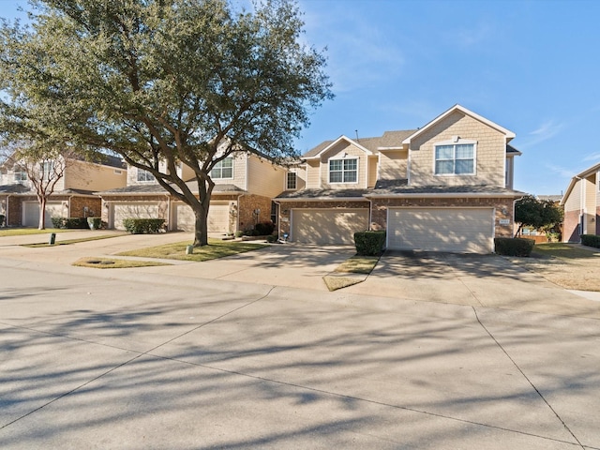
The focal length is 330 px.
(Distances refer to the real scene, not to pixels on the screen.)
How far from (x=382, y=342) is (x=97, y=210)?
104 feet

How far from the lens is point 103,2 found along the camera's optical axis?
10898 mm

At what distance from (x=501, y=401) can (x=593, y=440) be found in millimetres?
722

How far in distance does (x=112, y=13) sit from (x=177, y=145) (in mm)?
4981

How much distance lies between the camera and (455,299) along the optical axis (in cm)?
740

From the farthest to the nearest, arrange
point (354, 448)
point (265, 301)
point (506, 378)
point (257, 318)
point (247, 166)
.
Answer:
point (247, 166) > point (265, 301) > point (257, 318) > point (506, 378) > point (354, 448)

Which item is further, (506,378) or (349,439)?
(506,378)

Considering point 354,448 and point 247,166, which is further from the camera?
point 247,166

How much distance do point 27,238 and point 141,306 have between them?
758 inches

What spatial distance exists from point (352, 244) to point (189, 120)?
37.9 feet

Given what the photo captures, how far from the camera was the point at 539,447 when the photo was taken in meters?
2.61

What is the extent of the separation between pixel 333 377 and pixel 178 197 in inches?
558

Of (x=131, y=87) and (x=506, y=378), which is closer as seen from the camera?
(x=506, y=378)

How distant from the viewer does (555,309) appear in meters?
6.66

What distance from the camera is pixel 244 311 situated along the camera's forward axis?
6348 mm

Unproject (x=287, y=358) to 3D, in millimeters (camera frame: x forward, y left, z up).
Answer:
(4227, 163, -1720)

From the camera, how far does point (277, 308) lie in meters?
6.64

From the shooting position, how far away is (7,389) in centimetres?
326

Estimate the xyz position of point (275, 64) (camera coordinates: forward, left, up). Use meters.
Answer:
(12.53, 0.95, 6.14)

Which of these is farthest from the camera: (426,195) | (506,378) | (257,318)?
(426,195)

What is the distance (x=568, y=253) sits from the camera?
15938mm

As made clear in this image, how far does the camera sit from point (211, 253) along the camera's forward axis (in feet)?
46.0

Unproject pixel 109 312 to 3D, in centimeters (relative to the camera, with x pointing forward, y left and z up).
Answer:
(604, 351, -161)
